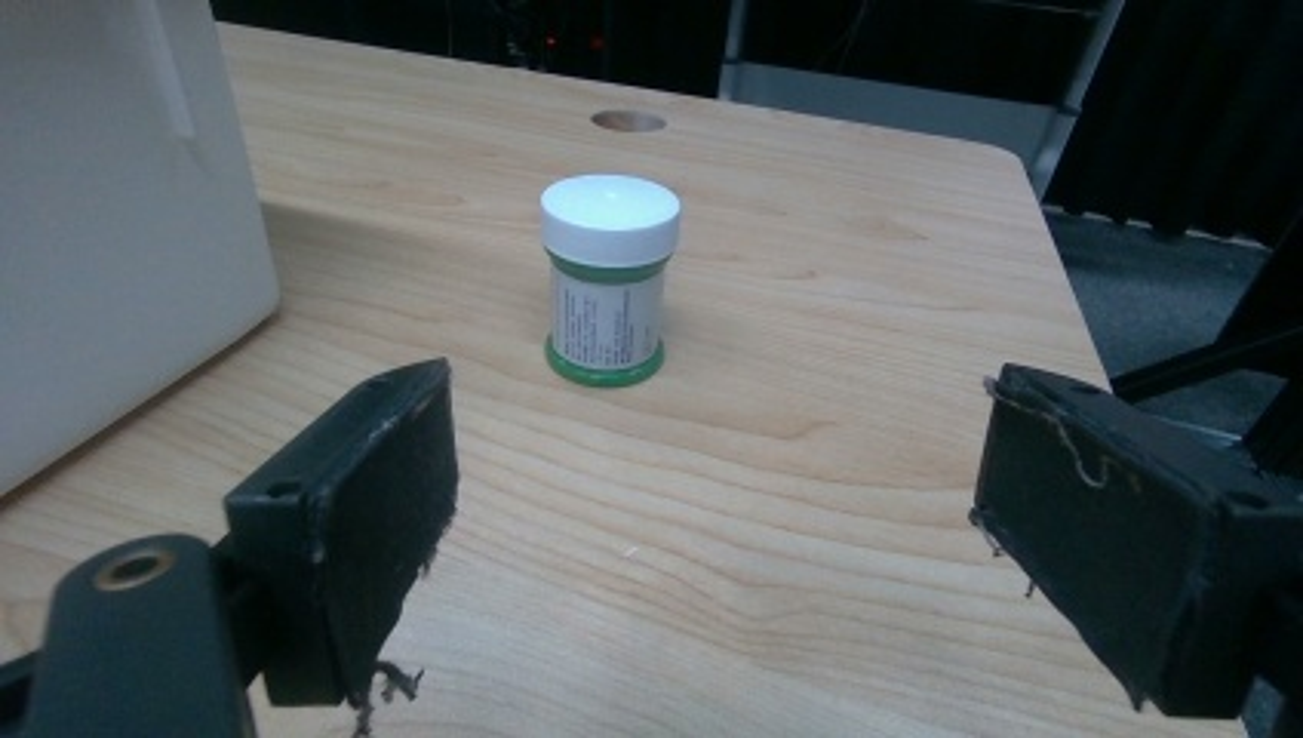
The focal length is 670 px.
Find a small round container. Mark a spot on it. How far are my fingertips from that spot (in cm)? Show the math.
Where the fingertips would meet: pixel (703, 407), depth ≈ 11.2 cm
Small round container: pixel (610, 210), depth ≈ 19.2 cm
Forward = object depth − fingertip depth = 19.2 − 11.2 = 8.0 cm
Right of the fingertips ≈ -2.0 cm
Down from the fingertips ≈ -5.2 cm
Total distance = √(forward² + right² + down²) = √(8.0² + (-2.0)² + (-5.2)²) = 9.7 cm
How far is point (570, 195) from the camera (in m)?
0.197
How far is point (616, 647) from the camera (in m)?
0.141
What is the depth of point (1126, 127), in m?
1.225
